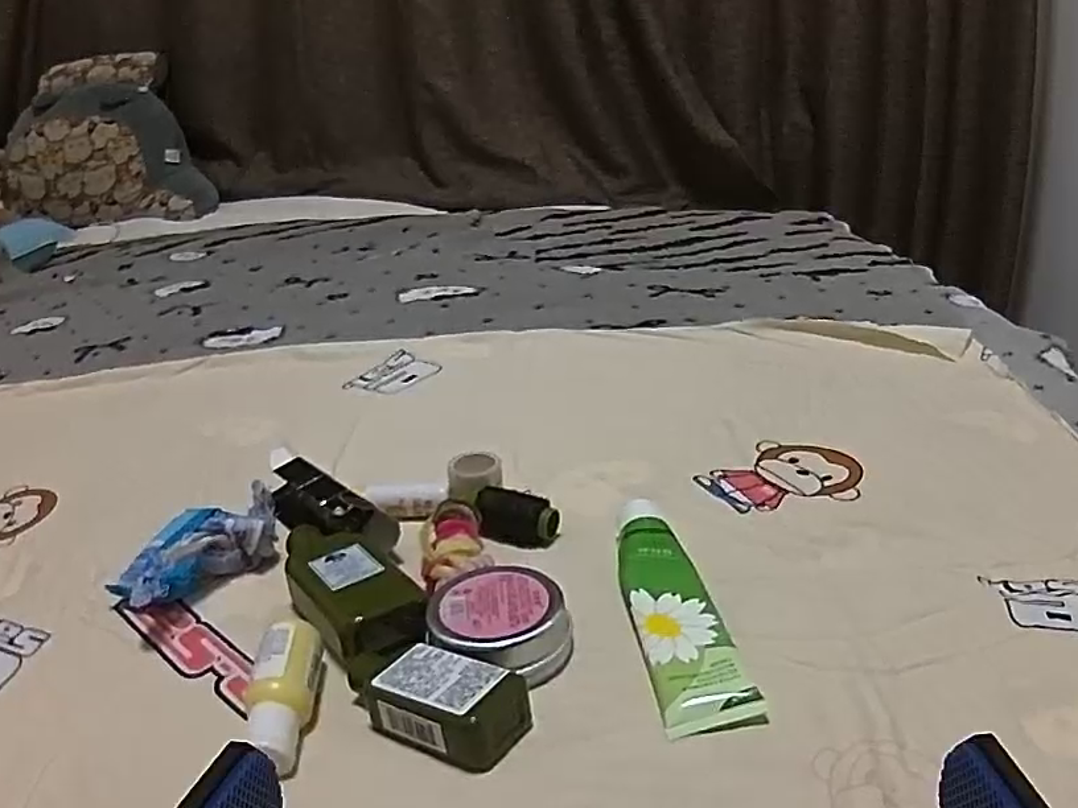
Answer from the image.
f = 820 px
**If the robot exchanged the positions of the crumpled blue wrapper and the green daisy tube, would the green daisy tube appear on the right or left of the crumpled blue wrapper?**
left

**Pushed sideways the short way to the frame's border, which border does the crumpled blue wrapper hit, right or left?**
left

